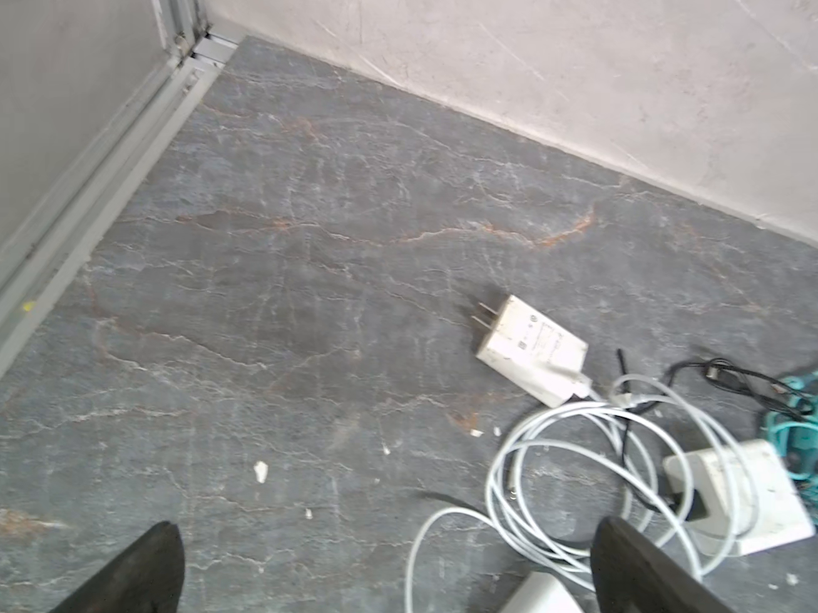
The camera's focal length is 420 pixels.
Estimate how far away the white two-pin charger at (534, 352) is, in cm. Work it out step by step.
Real span ≈ 7.7 cm
Edges: (490, 323), (590, 389)
Span in pixels = √((590 − 490)² + (389 − 323)²) = 120 px
Depth = focal length × real span / span in pixels = 420 × 7.7 / 120 = 26.9 cm
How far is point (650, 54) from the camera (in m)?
0.346
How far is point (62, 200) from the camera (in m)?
0.331
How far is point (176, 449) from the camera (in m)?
0.229
